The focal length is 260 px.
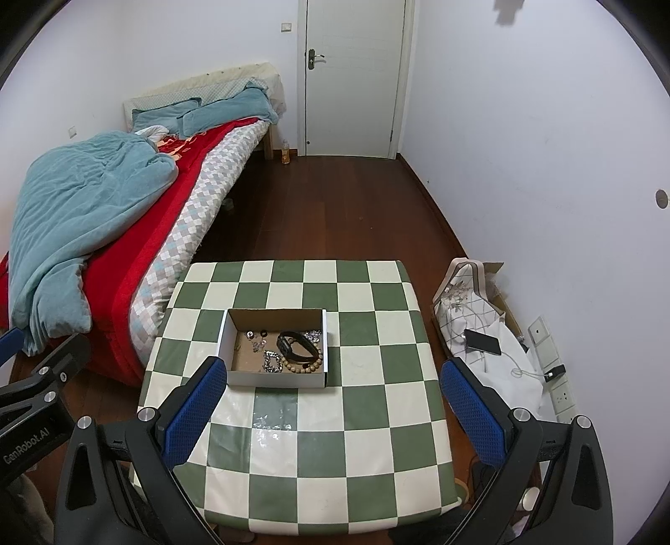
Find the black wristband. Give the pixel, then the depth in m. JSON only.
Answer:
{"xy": [295, 346], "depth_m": 0.473}

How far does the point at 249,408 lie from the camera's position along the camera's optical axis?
38.8 cm

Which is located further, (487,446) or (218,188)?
(218,188)

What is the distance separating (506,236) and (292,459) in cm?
108.3

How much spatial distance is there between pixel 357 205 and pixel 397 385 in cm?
140.4

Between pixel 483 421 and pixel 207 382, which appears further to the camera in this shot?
pixel 207 382

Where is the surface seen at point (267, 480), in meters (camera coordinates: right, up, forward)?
(-0.102, -0.303, 0.308)

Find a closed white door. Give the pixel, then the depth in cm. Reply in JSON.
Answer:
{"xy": [354, 76], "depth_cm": 163.6}

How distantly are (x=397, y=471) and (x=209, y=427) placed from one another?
31.9cm

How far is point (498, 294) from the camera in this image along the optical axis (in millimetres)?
919

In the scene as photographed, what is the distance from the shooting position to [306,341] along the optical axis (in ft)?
1.498

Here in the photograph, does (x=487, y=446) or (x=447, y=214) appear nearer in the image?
(x=487, y=446)

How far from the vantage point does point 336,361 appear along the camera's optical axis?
0.458 m

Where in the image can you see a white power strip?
(561, 394)

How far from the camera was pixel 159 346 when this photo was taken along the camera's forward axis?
0.445m

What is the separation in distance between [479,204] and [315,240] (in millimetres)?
881

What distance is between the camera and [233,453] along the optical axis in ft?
1.087

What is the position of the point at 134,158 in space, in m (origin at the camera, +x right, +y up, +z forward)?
(-0.783, 0.497, 0.700)

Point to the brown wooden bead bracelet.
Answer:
(306, 367)

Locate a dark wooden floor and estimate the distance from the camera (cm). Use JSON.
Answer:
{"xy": [335, 210], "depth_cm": 159.0}

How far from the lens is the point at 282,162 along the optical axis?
6.885 ft

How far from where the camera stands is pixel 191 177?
0.863 meters

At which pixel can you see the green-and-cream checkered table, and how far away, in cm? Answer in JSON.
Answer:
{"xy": [369, 419], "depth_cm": 38.6}
